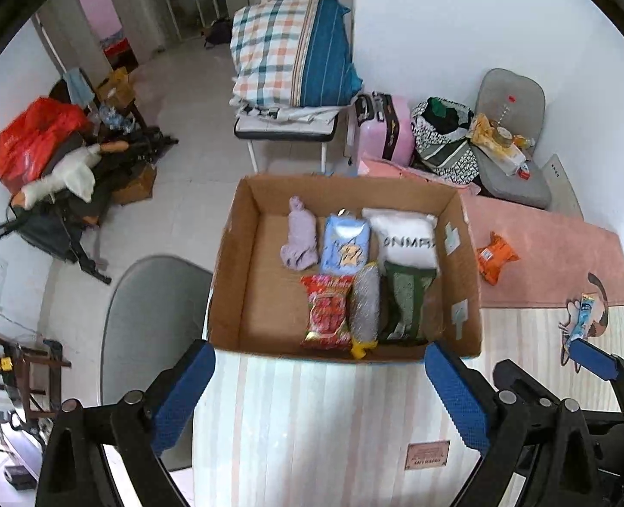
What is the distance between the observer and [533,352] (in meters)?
0.35

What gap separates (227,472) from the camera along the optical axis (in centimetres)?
30.6

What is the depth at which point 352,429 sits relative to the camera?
0.33 metres

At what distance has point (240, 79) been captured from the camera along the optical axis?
3.009ft

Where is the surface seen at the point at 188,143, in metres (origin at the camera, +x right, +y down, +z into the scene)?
(-0.891, -0.801, 1.647)

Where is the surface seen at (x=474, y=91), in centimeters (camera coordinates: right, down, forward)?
(74.5, -76.6, 88.1)

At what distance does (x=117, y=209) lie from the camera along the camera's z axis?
1466mm

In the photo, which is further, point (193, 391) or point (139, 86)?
point (139, 86)

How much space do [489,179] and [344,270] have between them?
2.920 ft

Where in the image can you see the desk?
[317, 424]

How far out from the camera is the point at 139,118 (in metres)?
1.52

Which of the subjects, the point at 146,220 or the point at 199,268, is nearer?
the point at 199,268

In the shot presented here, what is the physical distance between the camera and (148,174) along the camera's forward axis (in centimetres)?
145.9

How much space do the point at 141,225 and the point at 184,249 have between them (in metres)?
0.41

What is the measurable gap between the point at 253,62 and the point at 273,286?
3.196ft

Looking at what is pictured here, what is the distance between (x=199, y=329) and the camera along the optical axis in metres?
0.45

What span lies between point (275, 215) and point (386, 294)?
9.59 inches

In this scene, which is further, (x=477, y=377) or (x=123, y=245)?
(x=123, y=245)
